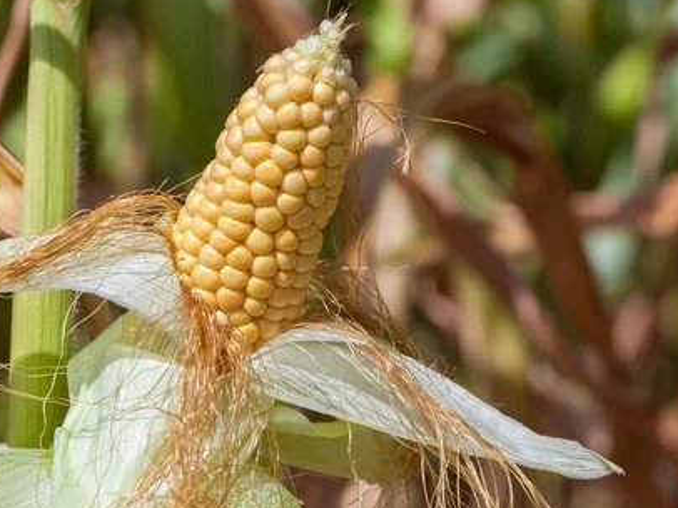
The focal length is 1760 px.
The width of the corn cob located at 271,189 is 4.5 cm.
